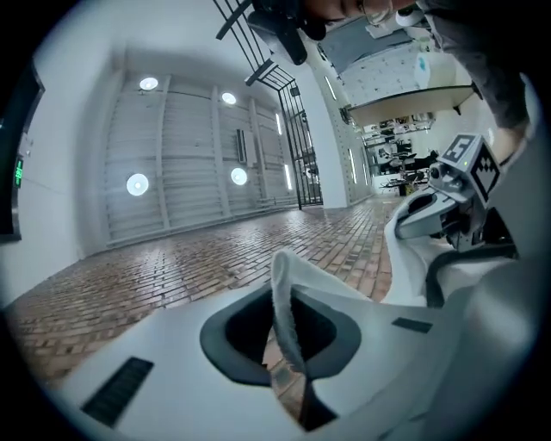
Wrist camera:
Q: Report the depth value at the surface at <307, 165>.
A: 381.6 cm
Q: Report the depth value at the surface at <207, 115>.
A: 379.4 cm
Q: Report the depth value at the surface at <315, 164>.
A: 356.4 cm
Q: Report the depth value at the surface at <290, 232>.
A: 144.2 cm
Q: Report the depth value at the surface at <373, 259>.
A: 55.7 cm
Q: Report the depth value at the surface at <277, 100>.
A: 534.4 cm
